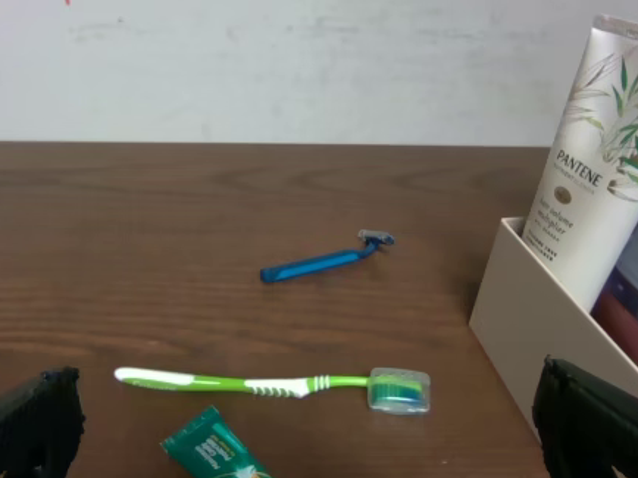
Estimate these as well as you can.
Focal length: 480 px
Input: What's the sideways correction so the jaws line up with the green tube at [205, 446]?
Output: 1.9 inches to the left.
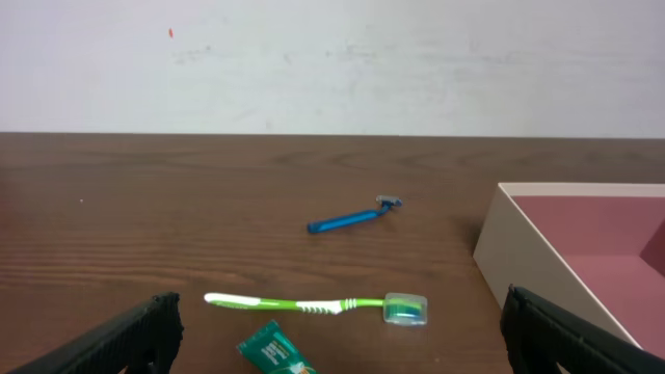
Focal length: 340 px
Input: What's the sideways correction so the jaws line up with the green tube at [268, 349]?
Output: 1.9 inches to the left.
